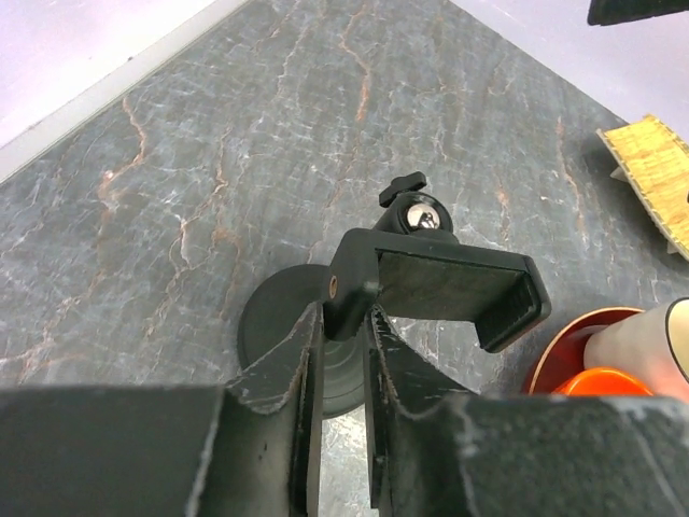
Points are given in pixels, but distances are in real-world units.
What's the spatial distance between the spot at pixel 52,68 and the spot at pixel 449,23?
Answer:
452 millimetres
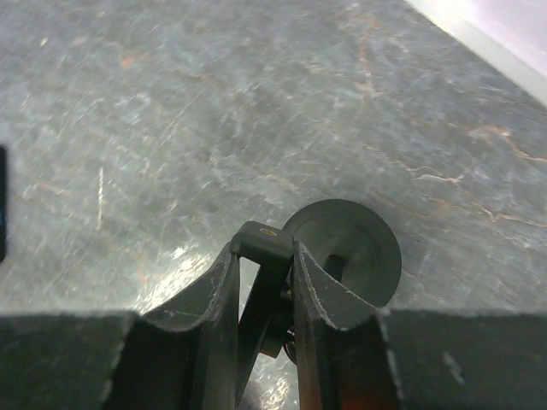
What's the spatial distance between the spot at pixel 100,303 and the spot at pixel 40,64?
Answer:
312 millimetres
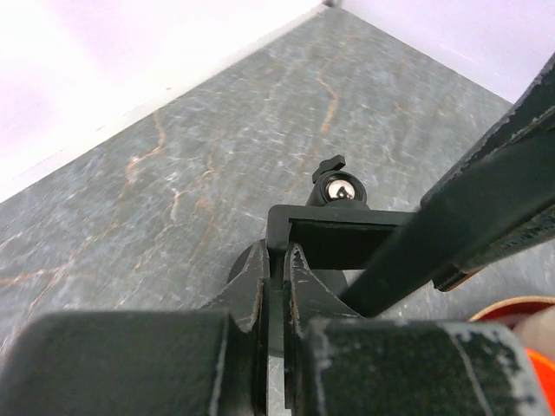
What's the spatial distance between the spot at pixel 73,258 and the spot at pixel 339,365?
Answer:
336 millimetres
